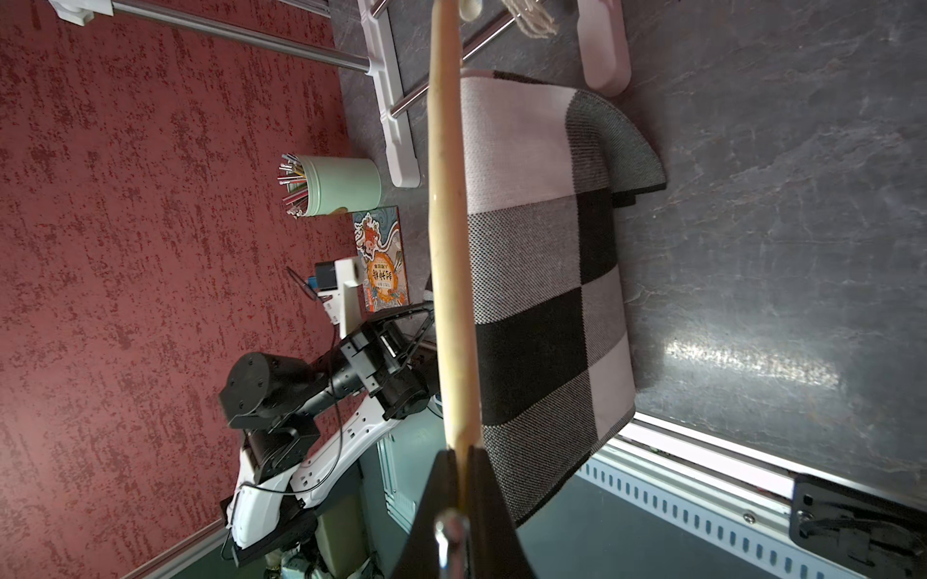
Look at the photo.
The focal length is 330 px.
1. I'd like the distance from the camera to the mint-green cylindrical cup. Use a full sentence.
Along the camera's viewing axis, the mint-green cylindrical cup is 642 mm out.
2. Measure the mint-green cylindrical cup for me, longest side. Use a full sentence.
Tip to tip, the mint-green cylindrical cup measures about 149 mm.
